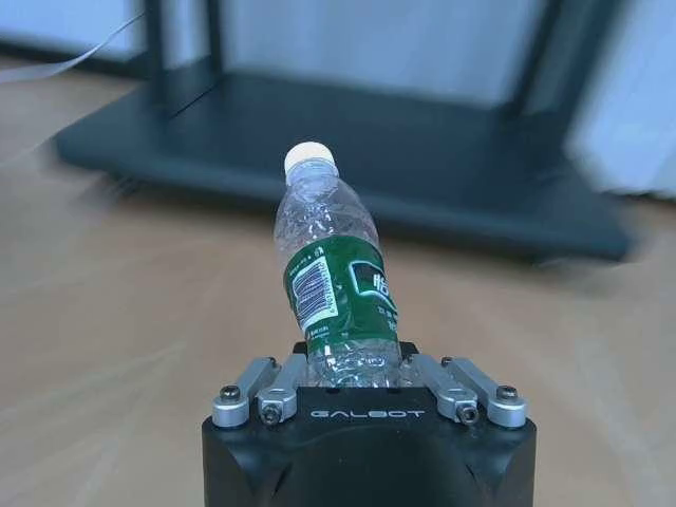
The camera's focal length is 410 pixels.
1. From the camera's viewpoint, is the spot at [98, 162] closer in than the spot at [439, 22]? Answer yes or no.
Yes
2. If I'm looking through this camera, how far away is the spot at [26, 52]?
Around 37.5 inches
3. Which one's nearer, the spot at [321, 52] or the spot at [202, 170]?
The spot at [202, 170]
